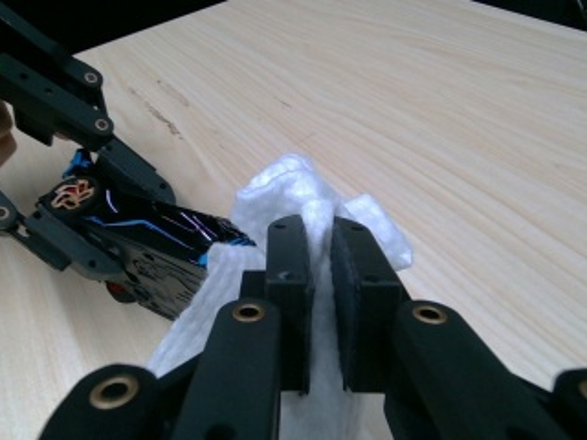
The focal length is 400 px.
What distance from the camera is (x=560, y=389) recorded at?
0.05m

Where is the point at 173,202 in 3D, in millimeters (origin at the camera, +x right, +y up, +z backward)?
(-52, 8, -171)

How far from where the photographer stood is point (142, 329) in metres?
0.18

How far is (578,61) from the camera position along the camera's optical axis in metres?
0.32

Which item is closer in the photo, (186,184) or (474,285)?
(474,285)

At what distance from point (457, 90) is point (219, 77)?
0.19 meters

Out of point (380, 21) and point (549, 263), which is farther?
point (380, 21)

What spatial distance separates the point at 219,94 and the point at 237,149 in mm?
75

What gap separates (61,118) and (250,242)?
10.1 centimetres

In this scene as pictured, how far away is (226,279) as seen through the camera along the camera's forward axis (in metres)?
0.11

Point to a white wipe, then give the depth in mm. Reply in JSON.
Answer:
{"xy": [290, 198], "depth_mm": 122}

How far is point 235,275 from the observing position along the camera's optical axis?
0.11m

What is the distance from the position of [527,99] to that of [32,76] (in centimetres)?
30.3

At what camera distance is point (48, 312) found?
189mm

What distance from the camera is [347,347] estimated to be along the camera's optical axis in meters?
0.08

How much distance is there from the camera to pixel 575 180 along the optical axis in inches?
9.15

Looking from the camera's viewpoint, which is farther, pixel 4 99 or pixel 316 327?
pixel 4 99

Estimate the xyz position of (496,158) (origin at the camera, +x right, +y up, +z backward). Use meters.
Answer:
(0.124, 0.038, -0.249)
